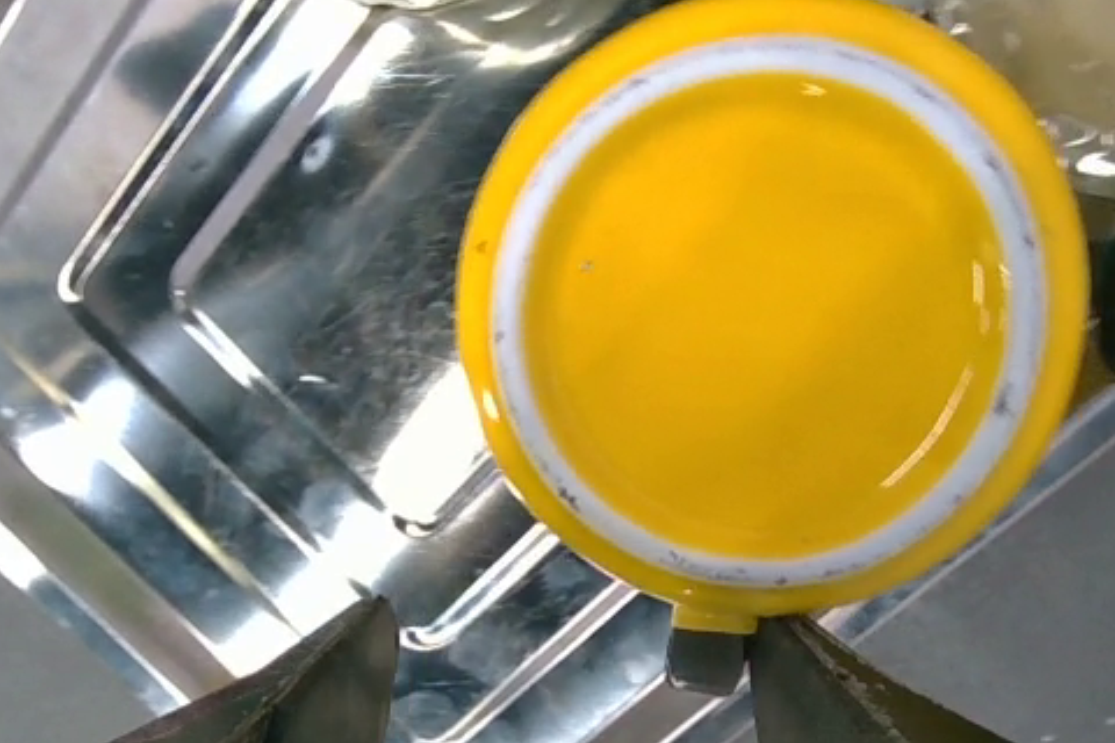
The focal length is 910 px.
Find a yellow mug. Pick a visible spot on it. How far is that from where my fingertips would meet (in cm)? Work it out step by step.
Where the fingertips would meet: at (571, 619), depth ~ 14.9 cm
Yellow mug: at (772, 289), depth ~ 11.3 cm
Ahead = object depth - fingertip depth = 11.3 - 14.9 = -3.6 cm
Right of the fingertips ~ 2.6 cm
Down from the fingertips ~ -4.6 cm
Distance = sqrt(ahead**2 + right**2 + down**2) = sqrt((-3.6)**2 + 2.6**2 + (-4.6)**2) = 6.4 cm
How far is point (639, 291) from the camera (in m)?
0.116
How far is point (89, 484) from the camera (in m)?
0.240
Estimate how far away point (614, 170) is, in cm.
11.3
